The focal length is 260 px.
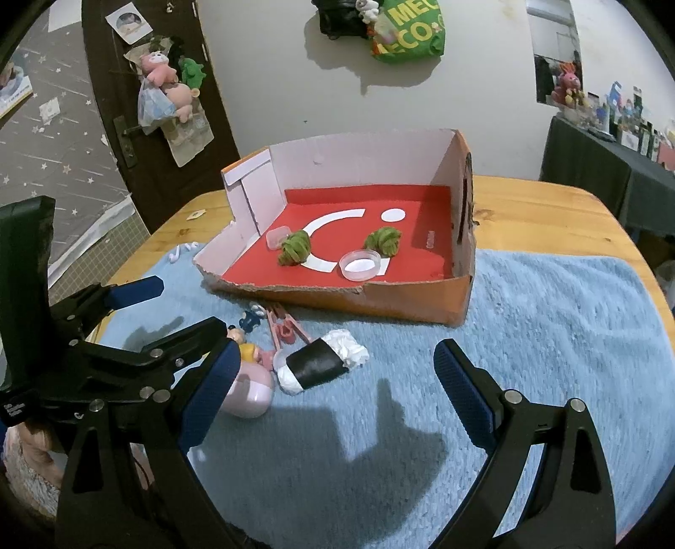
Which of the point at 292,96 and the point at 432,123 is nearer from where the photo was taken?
the point at 432,123

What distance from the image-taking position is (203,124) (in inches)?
46.97

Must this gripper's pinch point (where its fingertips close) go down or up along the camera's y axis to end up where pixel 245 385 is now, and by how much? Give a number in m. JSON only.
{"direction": "down", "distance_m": 0.047}

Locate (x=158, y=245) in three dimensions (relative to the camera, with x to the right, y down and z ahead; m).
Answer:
(-0.383, -0.053, 0.466)

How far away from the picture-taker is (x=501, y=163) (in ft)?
3.436

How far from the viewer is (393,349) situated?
0.192 meters

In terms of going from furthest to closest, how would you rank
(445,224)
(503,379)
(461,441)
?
(445,224) > (503,379) > (461,441)

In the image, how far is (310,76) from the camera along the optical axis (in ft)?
3.509

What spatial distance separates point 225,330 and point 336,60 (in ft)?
4.434

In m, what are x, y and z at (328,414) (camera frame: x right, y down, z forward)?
(-0.006, 0.101, 0.162)

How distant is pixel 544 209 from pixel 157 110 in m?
1.388

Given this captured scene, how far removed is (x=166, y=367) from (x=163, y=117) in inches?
50.21

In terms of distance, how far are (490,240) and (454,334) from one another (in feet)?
0.482

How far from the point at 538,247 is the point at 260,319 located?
0.325m

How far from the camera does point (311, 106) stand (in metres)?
1.194

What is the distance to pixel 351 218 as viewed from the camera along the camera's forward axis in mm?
351

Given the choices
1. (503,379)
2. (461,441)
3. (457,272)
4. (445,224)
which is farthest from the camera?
(445,224)

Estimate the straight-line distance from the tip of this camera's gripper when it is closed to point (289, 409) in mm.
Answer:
85

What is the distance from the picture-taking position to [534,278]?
0.671ft

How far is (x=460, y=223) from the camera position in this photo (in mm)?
253

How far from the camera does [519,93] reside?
0.767 meters

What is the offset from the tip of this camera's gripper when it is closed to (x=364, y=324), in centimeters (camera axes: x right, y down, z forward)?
(2.2, 0.9, 8.5)

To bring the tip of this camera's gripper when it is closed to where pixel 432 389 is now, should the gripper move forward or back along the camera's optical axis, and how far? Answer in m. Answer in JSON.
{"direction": "forward", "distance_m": 0.031}

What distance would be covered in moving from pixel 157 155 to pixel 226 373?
4.489 ft

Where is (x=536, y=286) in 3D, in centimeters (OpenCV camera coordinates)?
(19.4, 1.6, 19.7)

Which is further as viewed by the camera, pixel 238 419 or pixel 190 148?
pixel 190 148

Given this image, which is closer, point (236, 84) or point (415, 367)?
point (415, 367)
